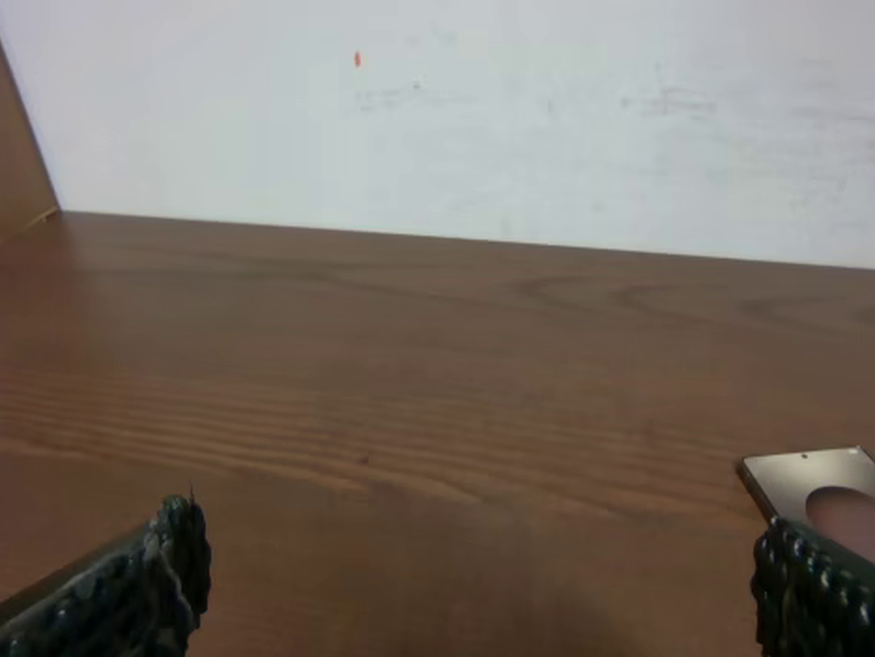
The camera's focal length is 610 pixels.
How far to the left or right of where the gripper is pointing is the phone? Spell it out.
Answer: right by eighteen centimetres
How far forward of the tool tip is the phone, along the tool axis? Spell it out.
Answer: nineteen centimetres
